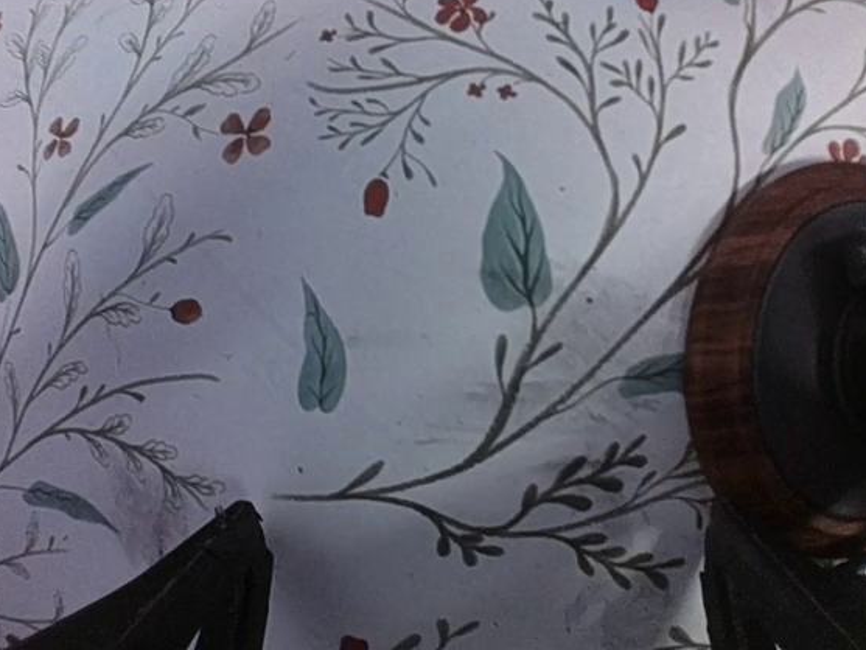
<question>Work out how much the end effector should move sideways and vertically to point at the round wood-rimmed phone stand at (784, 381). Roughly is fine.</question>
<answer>Pointing the fingers straight at the round wood-rimmed phone stand calls for a shift of 2 in to the right and 1 in up.</answer>
